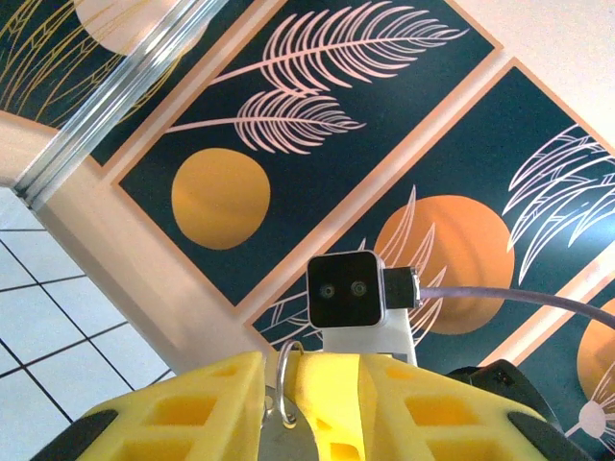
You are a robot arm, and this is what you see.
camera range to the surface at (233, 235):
26.1in.
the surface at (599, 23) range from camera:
23.2in.
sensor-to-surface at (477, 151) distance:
24.2in.
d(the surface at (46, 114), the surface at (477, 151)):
27.5in.
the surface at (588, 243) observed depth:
23.6in.
